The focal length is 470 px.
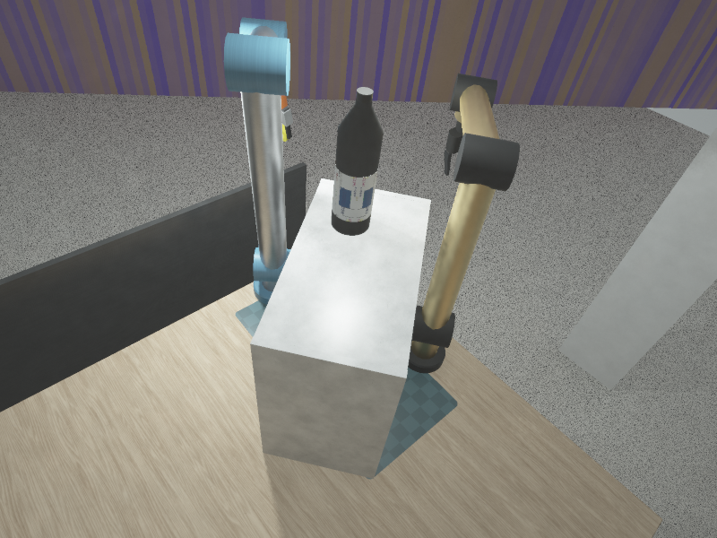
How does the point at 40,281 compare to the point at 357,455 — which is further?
the point at 40,281

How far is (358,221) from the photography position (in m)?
1.013

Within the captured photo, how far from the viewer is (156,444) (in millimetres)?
1140

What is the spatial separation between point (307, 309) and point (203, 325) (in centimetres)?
63.1

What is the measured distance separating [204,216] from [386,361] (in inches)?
36.53

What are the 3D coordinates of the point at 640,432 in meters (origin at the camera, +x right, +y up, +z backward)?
(1.291, -0.749, -2.156)

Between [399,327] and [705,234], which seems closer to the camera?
[399,327]

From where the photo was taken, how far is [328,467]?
44.77 inches

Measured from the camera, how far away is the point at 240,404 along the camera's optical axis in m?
1.231

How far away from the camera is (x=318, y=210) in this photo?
3.568 feet

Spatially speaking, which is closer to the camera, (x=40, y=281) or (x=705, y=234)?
(x=40, y=281)

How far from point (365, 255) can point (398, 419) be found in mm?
501

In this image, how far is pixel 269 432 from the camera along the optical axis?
3.481 ft

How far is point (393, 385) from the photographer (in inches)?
32.44

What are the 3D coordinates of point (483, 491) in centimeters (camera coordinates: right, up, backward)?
(30.2, -53.9, -113.8)

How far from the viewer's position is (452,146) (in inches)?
55.45

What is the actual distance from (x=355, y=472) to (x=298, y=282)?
0.516 m
